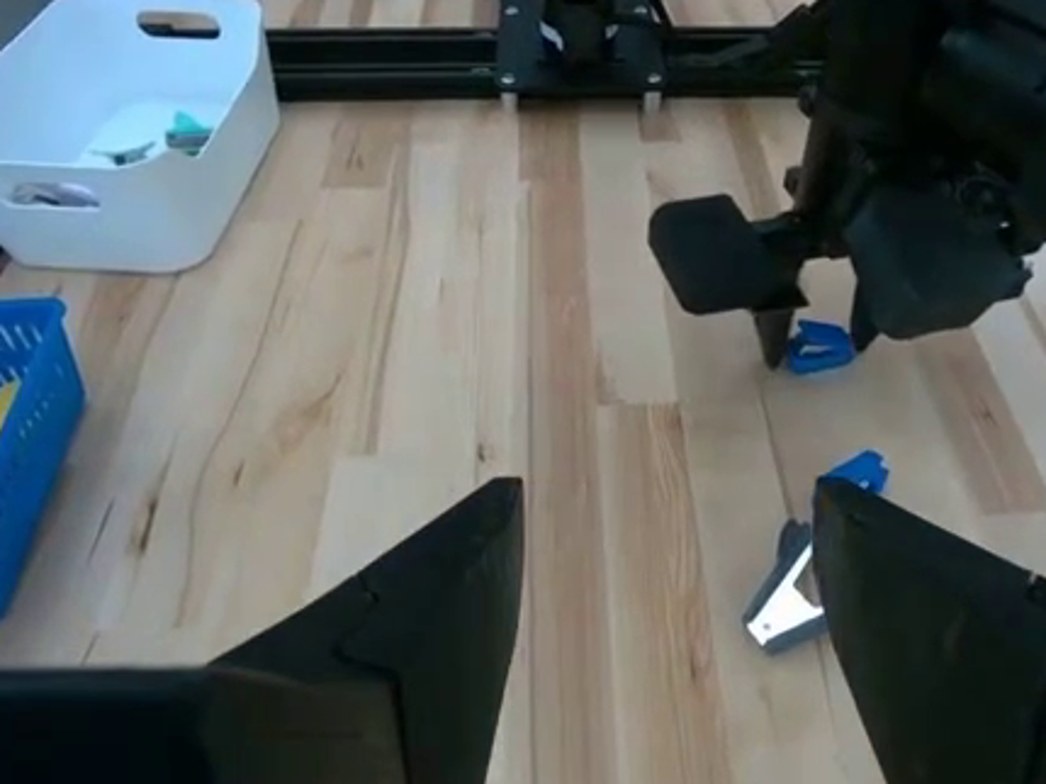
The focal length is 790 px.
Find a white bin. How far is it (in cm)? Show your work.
Position in the image: (86, 86)
Edges: (5, 247), (259, 8)
Size in pixels = √((259 − 5)² + (247 − 8)²) = 349 px
Actual size ≈ 21.9 cm
Distance = focal length × actual size ÷ size in pixels = 790 × 21.9 ÷ 349 = 49.6 cm
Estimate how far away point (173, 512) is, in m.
0.37
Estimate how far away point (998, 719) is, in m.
0.07
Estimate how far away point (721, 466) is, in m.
0.39
